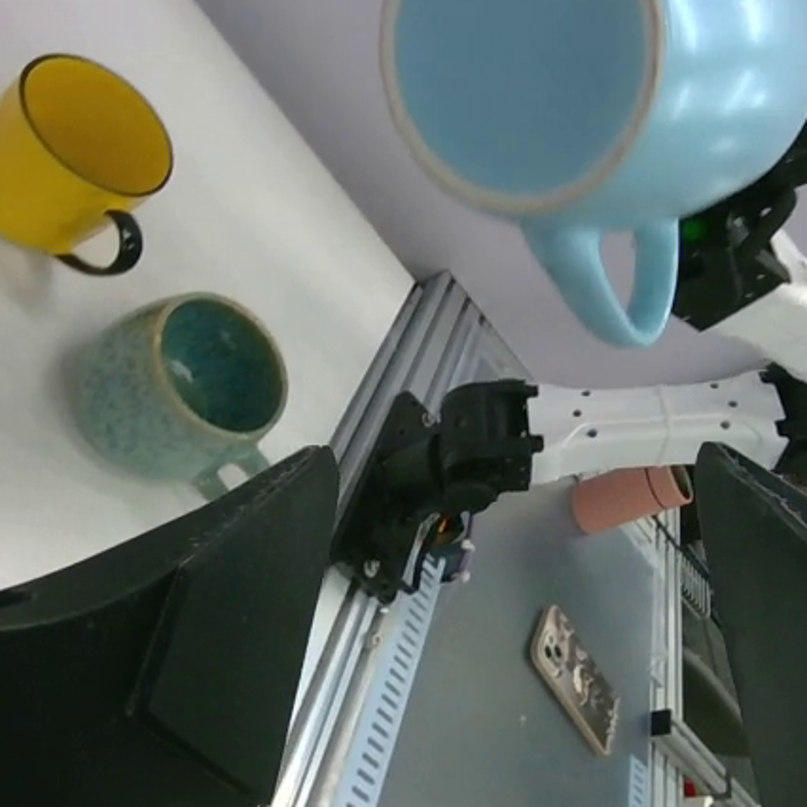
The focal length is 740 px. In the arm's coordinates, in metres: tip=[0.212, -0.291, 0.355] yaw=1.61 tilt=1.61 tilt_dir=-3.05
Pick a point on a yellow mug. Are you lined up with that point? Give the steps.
Yellow mug: pixel (29, 194)
Going straight down, the gripper lands: left of the image
Error right in the image ≈ -0.083 m (measured in the arm's xy plane; from this camera angle, the point appears right of the landing spot)
Error up in the image ≈ 0.253 m
Image right, in the arm's axes = (cos(yaw), sin(yaw)) = (cos(1.61), sin(1.61)) = (-0.039, 0.999)
Image up, in the arm's axes = (-sin(yaw), cos(yaw)) = (-0.999, -0.039)
Move = error right * image right + error up * image up = -0.083 * (-0.039, 0.999) + 0.253 * (-0.999, -0.039) = (-0.250, -0.093) m
New position = tip + move = (0.212, -0.291) + (-0.250, -0.093) = (-0.038, -0.384) m
Length of the move = sqrt((-0.250)^2 + (-0.093)^2) = 0.267 m
Lined up (within 0.02 m)? 0.267 >= 0.02, so no
